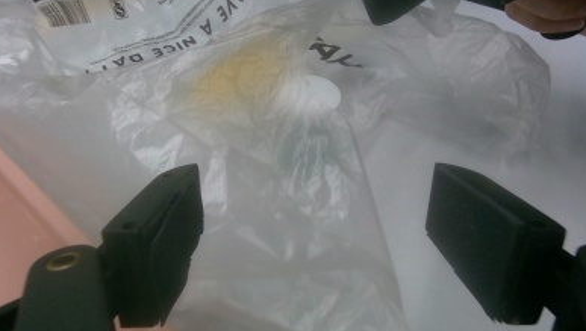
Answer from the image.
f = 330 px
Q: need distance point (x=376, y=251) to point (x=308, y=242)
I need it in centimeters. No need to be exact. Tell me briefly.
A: A straight line from point (x=376, y=251) to point (x=308, y=242) would be 4 centimeters long.
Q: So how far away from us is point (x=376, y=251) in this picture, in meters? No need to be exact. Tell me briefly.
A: The camera sees point (x=376, y=251) at a depth of 0.20 meters.
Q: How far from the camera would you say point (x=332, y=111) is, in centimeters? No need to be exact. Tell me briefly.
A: The camera is separated from point (x=332, y=111) by 27 centimeters.
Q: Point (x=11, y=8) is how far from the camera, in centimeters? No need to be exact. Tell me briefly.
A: In camera coordinates, point (x=11, y=8) has a depth of 24 centimeters.
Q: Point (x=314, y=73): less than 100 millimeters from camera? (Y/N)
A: N.
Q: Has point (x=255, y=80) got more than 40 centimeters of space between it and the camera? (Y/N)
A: N.
